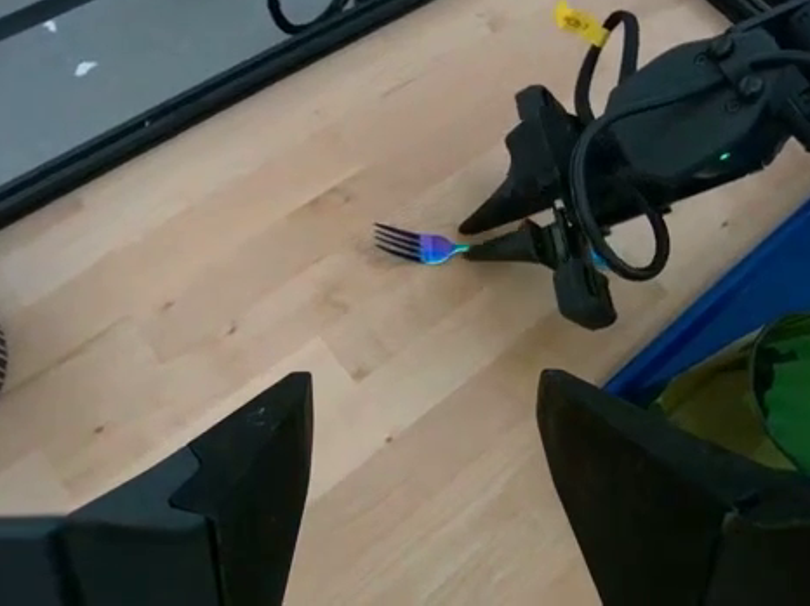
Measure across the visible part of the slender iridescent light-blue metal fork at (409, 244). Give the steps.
True span ~ 6.5 cm
Edges: (377, 238), (457, 255)
Apparent span = sqrt((457 - 377)**2 + (255 - 238)**2) = 82 px
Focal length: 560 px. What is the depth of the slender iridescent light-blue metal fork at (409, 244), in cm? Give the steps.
Depth = focal length * true span / apparent span = 560 * 6.5 / 82 = 44.4 cm
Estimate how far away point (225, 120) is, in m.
0.47
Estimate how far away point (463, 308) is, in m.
0.44
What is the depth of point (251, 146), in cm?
46.4
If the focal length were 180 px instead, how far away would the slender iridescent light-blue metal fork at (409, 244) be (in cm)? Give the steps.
Depth = focal length * true span / apparent span = 180 * 6.5 / 82 = 14.3 cm
